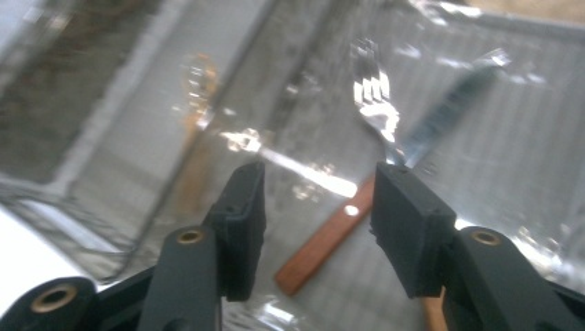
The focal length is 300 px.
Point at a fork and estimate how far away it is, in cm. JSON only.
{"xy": [378, 115], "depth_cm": 20.7}
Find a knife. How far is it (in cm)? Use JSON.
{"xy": [455, 104], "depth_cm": 19.6}
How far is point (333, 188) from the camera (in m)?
0.199
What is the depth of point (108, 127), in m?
0.264
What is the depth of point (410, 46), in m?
0.219
